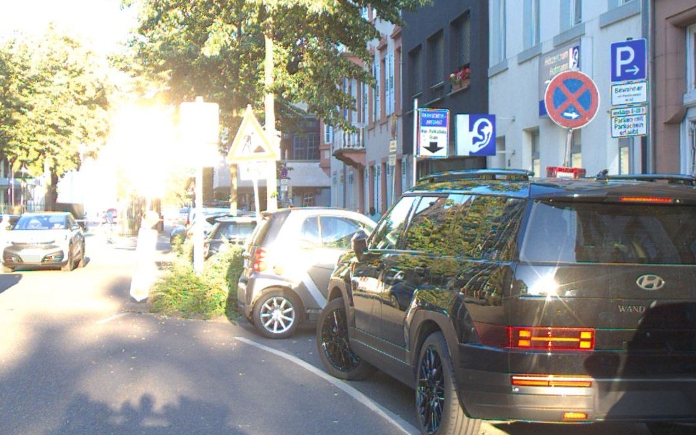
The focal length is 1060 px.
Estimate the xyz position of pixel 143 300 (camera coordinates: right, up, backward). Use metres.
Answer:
(-3.68, -1.42, -18.88)

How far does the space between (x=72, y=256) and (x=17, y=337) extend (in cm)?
1623

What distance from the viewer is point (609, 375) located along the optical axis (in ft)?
20.0

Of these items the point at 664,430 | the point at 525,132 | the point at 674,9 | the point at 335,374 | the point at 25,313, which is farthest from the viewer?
the point at 525,132

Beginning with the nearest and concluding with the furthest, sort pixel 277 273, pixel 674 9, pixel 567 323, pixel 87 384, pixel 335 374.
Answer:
pixel 567 323 < pixel 87 384 < pixel 335 374 < pixel 277 273 < pixel 674 9

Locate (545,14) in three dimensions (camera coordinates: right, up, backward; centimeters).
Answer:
(369, 364, -2013)

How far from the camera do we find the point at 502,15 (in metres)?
23.5

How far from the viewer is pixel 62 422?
751cm

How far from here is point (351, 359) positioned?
966 centimetres

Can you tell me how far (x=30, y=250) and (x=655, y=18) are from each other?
60.4ft

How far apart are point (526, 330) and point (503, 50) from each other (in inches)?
710

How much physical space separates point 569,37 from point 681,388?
13.3 meters

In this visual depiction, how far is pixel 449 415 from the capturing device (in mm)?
6749

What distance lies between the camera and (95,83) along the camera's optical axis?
219 ft

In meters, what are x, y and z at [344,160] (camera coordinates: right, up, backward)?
(-0.13, 2.13, -41.84)

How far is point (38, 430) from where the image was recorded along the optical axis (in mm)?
7201

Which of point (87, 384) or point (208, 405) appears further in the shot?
point (87, 384)

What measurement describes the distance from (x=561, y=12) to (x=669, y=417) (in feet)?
46.5

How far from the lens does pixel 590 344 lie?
6107 millimetres

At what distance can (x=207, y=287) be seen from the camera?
52.1 ft

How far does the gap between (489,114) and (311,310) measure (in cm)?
987

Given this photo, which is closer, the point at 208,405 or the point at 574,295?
the point at 574,295

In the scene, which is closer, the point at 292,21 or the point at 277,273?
the point at 277,273
